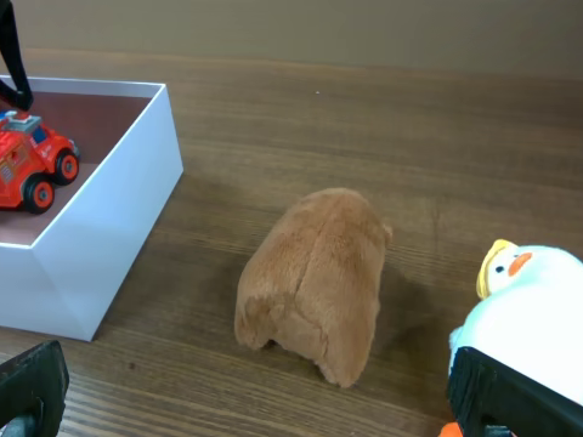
1. To give the white penguin-like toy more sideways clearance from the brown plush, which way should the white penguin-like toy be slid in the image, left or right?
right
2. Would the centre of the photo get closer to the red toy fire truck if the red toy fire truck were nudged slightly leftward?
no
3. In a horizontally flipped, selfie-style version of this photo, is the red toy fire truck on the left or right?
right
4. If the photo were rotated 90 degrees clockwise, which would be further left: the brown plush or the red toy fire truck?
the brown plush
5. If the gripper always grabs whichever remaining object is closest to the camera, would it grab the brown plush later than the red toy fire truck?
no
6. In a mirror-image copy of this photo, is the brown plush to the left or right of the white penguin-like toy?
right
